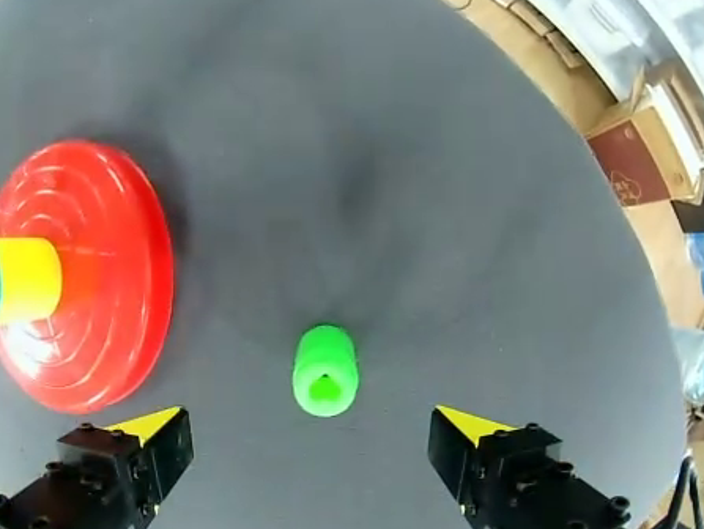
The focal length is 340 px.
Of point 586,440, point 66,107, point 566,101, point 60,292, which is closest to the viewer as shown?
point 60,292

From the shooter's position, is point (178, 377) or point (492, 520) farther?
point (178, 377)

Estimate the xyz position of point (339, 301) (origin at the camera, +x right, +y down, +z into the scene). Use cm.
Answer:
(-0.6, 1.9, 17.0)

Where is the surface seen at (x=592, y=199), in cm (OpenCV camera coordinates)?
(16.9, -5.0, 18.5)

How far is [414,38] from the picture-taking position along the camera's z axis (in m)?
0.175

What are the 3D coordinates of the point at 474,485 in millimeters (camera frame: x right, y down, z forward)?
(37, 62, 75)

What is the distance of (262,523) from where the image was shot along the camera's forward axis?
16.5cm

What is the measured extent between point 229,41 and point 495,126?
0.562 ft

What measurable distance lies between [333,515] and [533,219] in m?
0.224

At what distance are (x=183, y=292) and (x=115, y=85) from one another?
154 mm

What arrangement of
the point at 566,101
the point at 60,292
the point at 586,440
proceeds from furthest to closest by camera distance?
the point at 566,101 → the point at 586,440 → the point at 60,292

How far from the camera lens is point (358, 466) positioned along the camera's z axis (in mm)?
171

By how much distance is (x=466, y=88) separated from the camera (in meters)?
0.177

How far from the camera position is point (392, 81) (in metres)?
0.174

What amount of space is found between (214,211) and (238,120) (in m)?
0.054

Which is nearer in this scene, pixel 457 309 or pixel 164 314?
pixel 164 314

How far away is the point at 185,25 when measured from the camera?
0.163 metres

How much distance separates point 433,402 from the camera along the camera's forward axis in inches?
6.87

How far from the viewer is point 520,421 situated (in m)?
0.180

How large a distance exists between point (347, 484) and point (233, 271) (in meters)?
0.143

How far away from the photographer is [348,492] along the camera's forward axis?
0.170m

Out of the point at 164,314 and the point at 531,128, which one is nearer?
the point at 164,314

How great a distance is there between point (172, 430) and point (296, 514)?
5.16 inches
